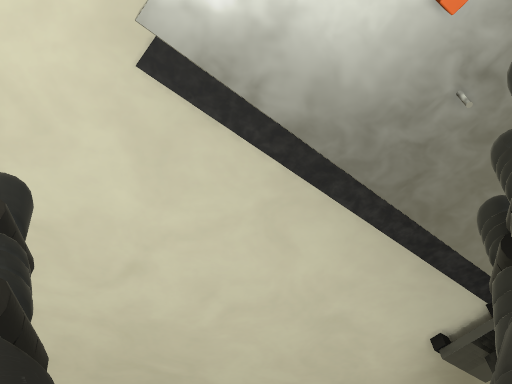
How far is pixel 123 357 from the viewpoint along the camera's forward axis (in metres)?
2.421

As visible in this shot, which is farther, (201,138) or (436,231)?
(201,138)

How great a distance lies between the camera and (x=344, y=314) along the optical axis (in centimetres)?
228.7

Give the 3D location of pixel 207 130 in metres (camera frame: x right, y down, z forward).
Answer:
(-0.169, -0.214, 1.635)

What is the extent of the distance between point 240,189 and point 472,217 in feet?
3.310

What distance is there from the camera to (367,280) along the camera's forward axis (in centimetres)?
214.4

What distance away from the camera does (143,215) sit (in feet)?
6.084

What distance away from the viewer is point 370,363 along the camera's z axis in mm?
2553

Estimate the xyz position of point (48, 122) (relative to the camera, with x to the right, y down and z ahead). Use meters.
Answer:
(-0.702, -0.235, 1.590)

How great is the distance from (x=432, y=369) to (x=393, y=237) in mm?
1099

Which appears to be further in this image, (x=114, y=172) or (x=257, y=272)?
(x=257, y=272)

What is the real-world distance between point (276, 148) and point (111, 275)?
95.0 centimetres

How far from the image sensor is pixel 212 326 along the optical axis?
2.298 meters

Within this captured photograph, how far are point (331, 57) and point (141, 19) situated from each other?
0.280 m

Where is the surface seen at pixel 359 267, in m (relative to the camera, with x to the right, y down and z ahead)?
(0.460, 0.336, 2.090)

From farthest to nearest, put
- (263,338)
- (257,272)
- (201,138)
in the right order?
1. (263,338)
2. (257,272)
3. (201,138)

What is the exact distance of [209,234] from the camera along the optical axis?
193.1 centimetres

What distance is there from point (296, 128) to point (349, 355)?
2026mm

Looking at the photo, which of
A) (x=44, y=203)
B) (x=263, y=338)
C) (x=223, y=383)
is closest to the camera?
(x=44, y=203)

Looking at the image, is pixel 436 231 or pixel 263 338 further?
pixel 263 338

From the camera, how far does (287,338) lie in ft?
7.822

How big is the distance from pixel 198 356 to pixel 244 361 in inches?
9.69

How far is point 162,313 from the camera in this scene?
2.222 meters
